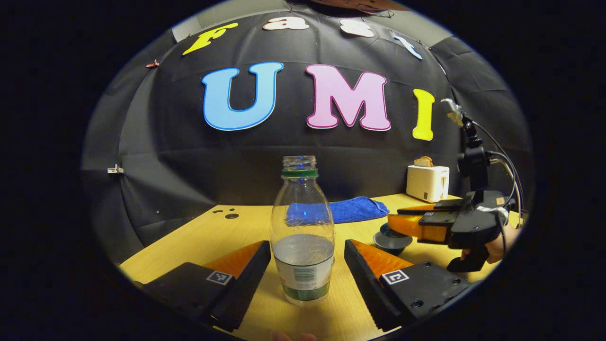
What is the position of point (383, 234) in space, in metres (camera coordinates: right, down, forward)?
(0.157, 0.136, 0.245)

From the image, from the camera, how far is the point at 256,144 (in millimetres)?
506

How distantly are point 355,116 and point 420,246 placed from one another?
20.36 inches

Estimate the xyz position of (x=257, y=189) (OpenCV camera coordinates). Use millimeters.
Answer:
(-174, 70, 560)

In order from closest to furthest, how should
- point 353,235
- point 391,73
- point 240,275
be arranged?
point 240,275 → point 353,235 → point 391,73

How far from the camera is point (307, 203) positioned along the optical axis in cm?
12.1

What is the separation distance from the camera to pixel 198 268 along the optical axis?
0.211 feet

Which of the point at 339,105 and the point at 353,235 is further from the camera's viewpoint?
the point at 339,105

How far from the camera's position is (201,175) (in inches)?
20.42

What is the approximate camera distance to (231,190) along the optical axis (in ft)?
1.81

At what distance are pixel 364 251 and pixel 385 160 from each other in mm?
553

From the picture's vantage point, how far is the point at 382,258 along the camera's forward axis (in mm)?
94

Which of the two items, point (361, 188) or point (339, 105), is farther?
point (361, 188)

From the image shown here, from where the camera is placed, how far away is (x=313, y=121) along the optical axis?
1.629ft

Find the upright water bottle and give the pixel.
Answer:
(302, 236)

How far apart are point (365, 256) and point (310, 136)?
0.47m

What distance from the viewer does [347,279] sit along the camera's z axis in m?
0.19

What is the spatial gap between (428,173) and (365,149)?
30.0 cm
